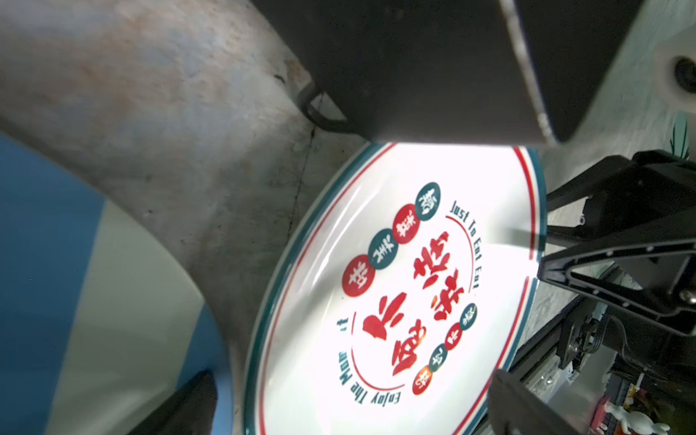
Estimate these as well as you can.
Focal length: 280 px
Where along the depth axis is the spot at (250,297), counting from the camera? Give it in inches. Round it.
4 inches

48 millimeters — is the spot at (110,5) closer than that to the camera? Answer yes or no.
no

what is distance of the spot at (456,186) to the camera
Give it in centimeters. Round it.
14 centimeters

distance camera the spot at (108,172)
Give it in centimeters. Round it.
7 centimeters

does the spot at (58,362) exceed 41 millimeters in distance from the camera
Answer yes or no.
yes

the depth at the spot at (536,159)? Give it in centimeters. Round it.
15 centimeters

